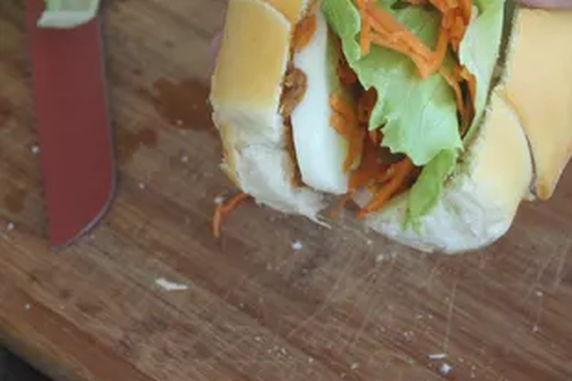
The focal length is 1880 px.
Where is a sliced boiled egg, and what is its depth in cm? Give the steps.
Location: (317, 115)
Opposite edges: (315, 10), (322, 190)
Apparent span = √((322 − 315)² + (190 − 10)²) = 180 px
Real span ≈ 4.4 cm
Distance = focal length × real span ÷ apparent span = 1880 × 4.4 ÷ 180 = 46.0 cm
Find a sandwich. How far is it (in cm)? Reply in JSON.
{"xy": [405, 15], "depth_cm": 45.5}
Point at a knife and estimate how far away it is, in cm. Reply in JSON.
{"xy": [70, 46], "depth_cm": 60.8}
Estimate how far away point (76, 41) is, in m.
0.610
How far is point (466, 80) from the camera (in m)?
0.453
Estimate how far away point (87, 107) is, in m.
0.584
